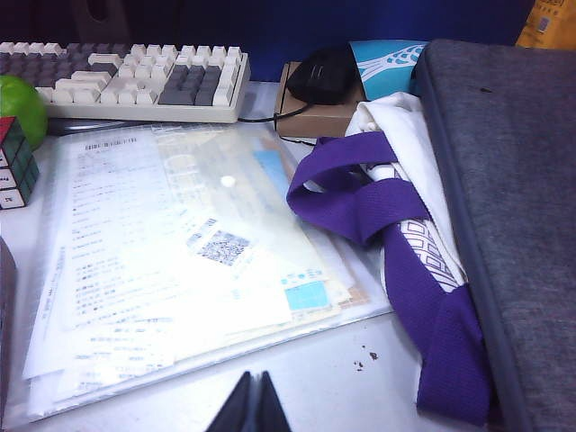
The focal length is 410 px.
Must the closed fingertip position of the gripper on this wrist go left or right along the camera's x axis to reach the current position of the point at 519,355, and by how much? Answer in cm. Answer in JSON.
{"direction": "right", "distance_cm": 11.1}

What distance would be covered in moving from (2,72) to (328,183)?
41.8cm

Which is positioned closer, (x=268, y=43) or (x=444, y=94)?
(x=444, y=94)

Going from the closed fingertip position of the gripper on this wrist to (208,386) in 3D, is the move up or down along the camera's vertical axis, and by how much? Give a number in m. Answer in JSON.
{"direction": "down", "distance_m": 0.054}

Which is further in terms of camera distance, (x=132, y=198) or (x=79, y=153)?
(x=79, y=153)

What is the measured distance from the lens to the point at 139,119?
443 millimetres

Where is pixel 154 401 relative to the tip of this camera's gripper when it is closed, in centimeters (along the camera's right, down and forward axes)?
(-6.2, 5.9, 11.6)

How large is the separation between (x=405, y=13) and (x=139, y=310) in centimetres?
49.0

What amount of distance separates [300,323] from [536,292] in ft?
0.417

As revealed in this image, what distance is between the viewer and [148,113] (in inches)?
17.29

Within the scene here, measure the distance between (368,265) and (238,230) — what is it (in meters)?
0.099

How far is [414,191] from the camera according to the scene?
280 millimetres

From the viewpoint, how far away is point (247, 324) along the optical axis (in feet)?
0.792

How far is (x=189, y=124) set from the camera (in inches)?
17.79

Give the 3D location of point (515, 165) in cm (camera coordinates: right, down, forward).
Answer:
(14.7, -3.3, 27.3)

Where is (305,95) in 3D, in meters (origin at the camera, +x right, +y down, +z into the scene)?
(0.014, -0.136, 0.468)

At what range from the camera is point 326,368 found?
0.750 feet

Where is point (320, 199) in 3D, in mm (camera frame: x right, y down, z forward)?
(21, -12, 307)

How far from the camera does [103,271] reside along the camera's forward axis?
270 millimetres

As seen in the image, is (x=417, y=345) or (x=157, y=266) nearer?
(x=417, y=345)

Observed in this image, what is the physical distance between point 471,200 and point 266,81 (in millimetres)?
412

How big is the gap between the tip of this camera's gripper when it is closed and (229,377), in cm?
14.0

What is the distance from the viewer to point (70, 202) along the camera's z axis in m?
0.335

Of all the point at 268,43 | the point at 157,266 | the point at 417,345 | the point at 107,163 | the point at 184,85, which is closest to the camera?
the point at 417,345

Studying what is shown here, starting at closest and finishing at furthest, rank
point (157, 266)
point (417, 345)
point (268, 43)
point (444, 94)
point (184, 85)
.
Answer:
point (417, 345)
point (157, 266)
point (444, 94)
point (184, 85)
point (268, 43)

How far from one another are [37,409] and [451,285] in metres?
0.226

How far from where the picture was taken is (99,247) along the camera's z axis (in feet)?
0.949
